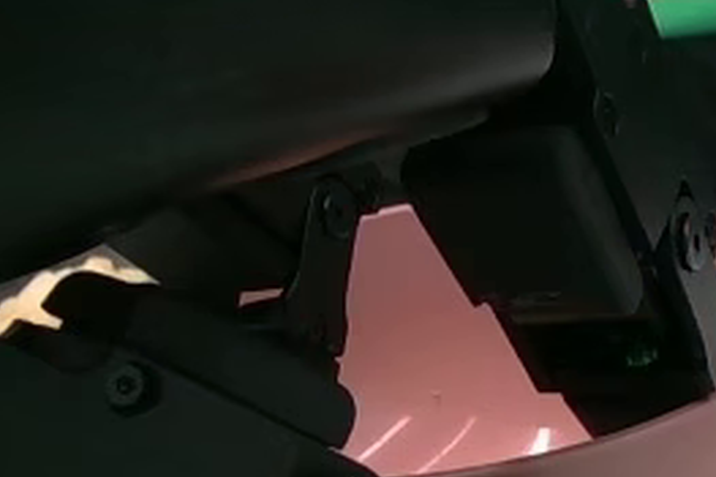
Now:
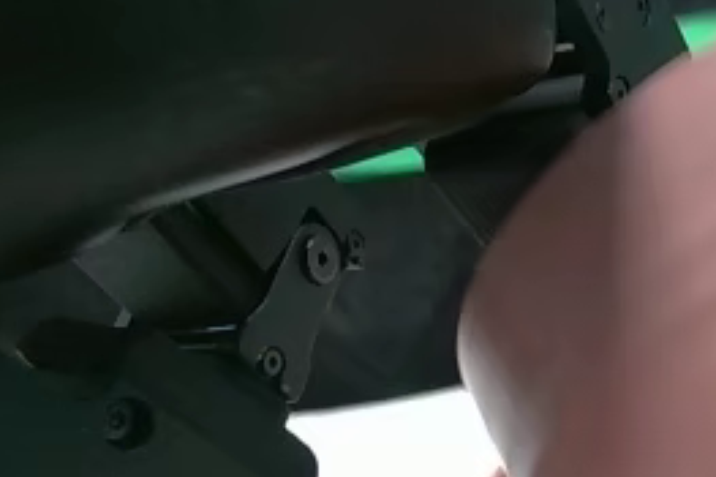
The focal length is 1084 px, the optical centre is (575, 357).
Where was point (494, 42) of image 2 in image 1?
on the gripper
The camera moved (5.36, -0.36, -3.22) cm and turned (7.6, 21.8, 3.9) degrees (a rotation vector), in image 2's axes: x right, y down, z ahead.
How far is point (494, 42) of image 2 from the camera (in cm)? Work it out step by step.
In image 1: it moves with the camera, so can't triangulate
Depth by eye ≈ 8.6 cm
